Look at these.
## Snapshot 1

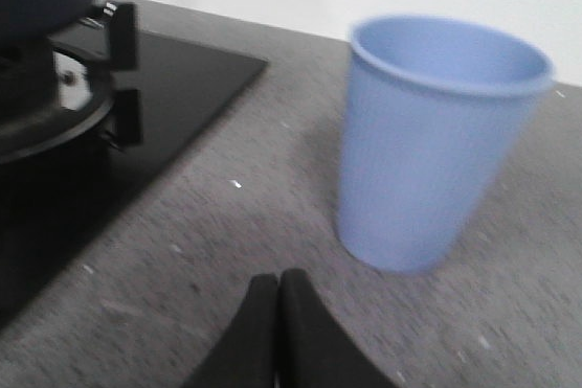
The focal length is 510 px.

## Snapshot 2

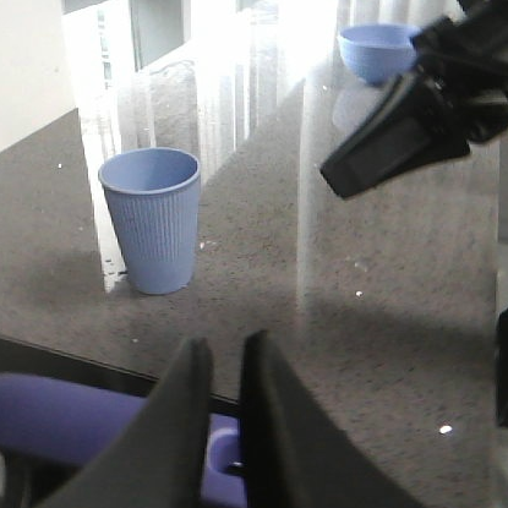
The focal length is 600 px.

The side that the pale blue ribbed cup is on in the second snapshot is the left.
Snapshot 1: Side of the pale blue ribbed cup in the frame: right.
